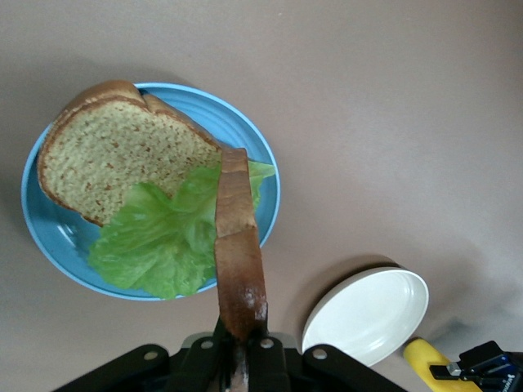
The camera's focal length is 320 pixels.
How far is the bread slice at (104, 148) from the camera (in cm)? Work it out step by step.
Real size ≈ 9.3 cm
Edge pixels: (56, 119), (175, 192)
Apparent size = √((175 − 56)² + (192 − 119)²) = 140 px
Distance = focal length × real size ÷ apparent size = 320 × 9.3 ÷ 140 = 21.3 cm
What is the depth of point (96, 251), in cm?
25.2
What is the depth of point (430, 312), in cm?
52.4
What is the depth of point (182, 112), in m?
0.240
